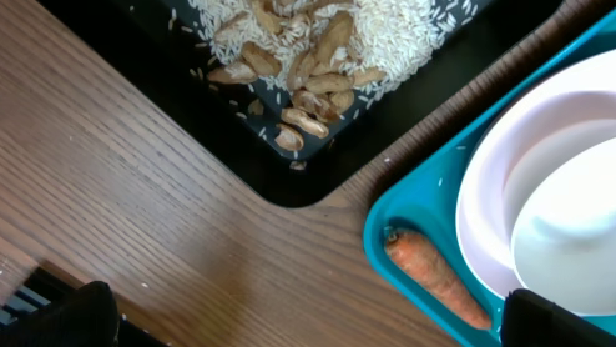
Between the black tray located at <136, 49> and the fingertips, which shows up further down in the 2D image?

The fingertips.

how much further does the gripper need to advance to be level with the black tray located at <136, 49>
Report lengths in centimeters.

14.8

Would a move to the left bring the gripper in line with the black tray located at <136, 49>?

Yes.

